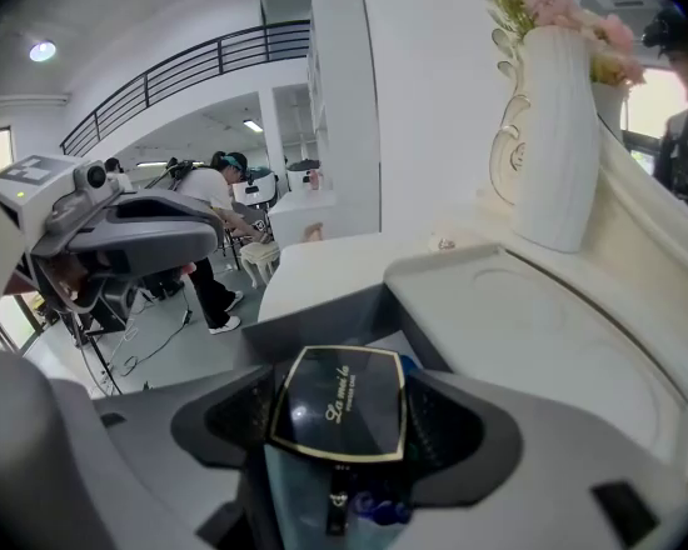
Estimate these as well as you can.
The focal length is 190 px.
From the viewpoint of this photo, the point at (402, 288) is 143 millimeters away.
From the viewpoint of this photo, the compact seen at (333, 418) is 74 millimeters away.
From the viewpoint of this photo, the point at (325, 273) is 319 millimeters away.
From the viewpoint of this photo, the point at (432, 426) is 61 millimeters away.
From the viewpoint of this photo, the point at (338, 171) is 876 millimeters away.
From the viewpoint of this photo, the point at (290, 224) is 980 millimeters away.
